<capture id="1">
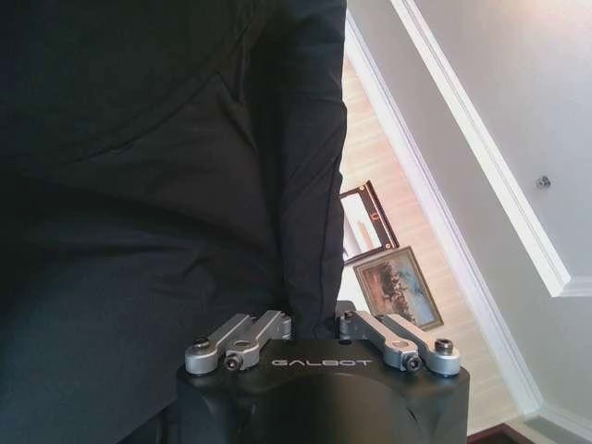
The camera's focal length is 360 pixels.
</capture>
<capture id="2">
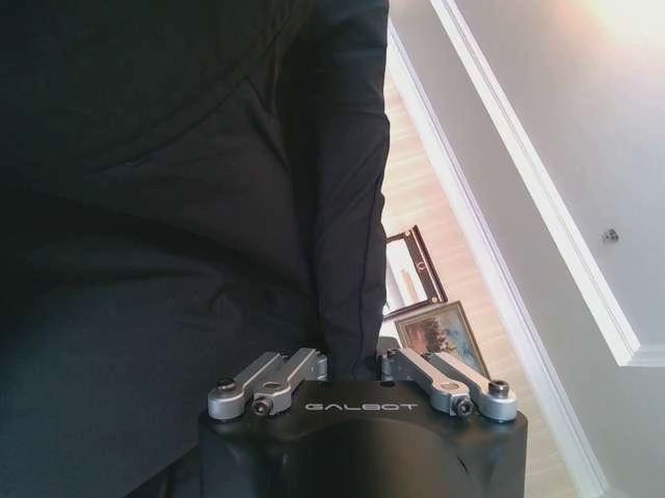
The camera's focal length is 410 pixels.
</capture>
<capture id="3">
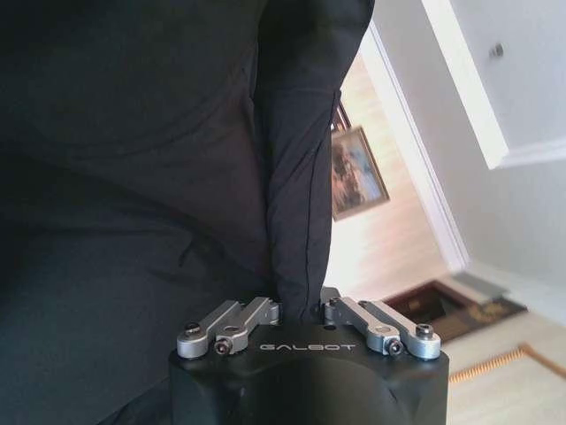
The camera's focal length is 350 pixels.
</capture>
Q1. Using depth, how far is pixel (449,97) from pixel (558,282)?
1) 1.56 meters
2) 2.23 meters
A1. 1)

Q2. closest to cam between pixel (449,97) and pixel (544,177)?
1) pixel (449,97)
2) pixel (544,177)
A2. 2)

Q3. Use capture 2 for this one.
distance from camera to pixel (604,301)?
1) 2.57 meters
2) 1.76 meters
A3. 1)

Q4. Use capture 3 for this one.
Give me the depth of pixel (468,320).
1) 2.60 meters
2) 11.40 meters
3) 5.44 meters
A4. 1)

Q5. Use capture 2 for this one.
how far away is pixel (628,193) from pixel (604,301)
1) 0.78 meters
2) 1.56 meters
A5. 1)

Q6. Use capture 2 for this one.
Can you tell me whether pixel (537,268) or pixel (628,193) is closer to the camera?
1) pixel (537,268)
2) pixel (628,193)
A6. 2)

